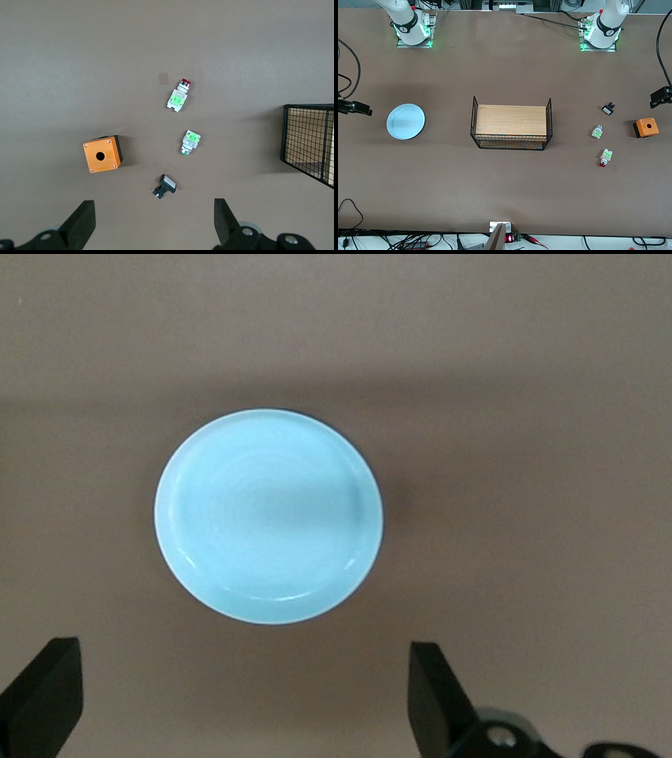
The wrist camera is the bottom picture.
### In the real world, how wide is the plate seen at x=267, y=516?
18.8 cm

